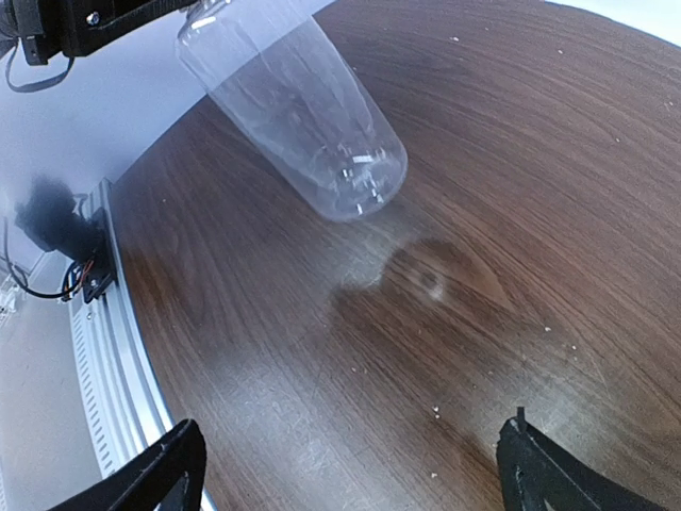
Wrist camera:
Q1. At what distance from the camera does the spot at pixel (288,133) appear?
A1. about 16.2cm

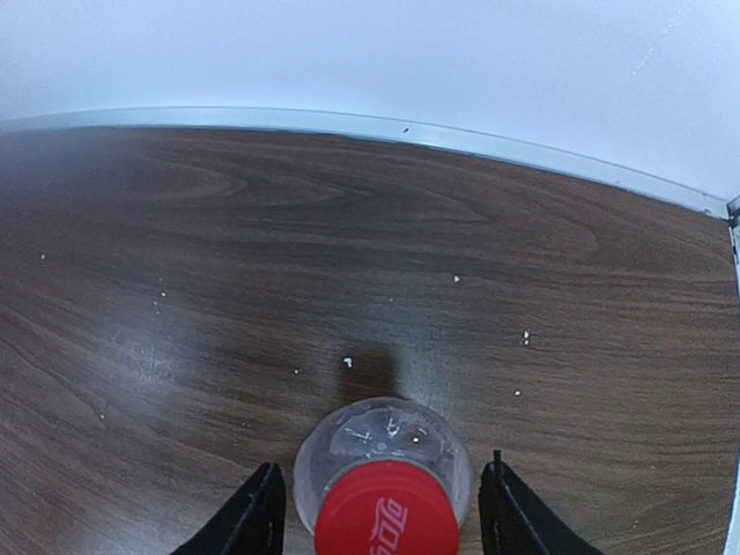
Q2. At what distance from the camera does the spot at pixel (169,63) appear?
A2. about 25.4cm

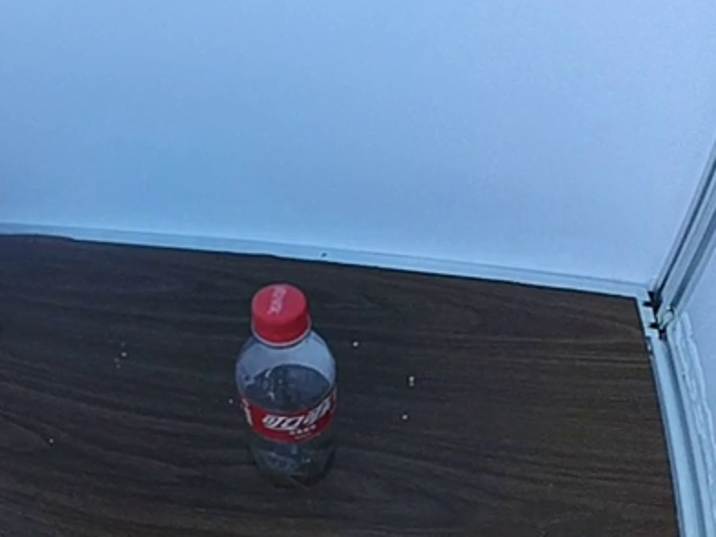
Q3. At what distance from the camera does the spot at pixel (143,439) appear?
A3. about 44.1cm

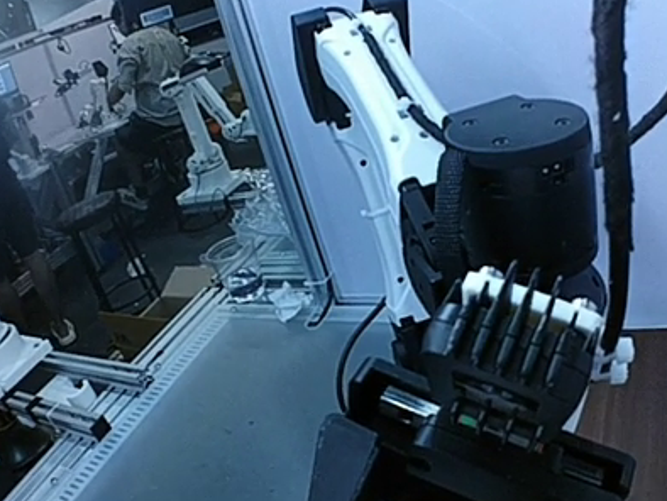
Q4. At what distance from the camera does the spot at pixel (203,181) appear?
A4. about 139.9cm

